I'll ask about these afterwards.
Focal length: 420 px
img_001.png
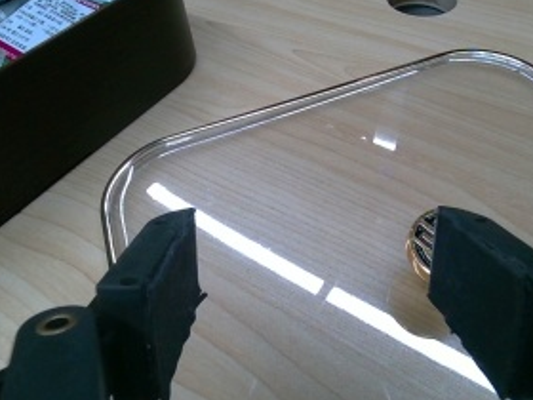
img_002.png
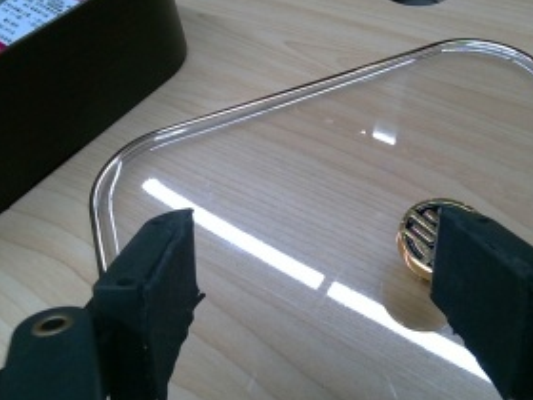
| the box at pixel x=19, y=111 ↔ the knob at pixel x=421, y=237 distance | 18.1 cm |
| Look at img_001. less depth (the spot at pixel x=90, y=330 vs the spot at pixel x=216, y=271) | the spot at pixel x=90, y=330 |
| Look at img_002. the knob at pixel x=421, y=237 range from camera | 14.4 cm |
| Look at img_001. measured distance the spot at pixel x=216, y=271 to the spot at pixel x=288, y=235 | 3.6 cm |
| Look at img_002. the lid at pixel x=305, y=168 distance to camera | 20.5 cm |
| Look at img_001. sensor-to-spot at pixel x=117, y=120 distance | 23.4 cm |
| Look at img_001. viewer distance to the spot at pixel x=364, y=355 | 15.3 cm |
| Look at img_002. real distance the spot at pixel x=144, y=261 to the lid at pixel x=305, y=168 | 13.9 cm |
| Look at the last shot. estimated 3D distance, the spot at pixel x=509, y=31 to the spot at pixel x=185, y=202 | 22.9 cm |
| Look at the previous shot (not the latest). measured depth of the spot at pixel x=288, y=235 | 18.8 cm |
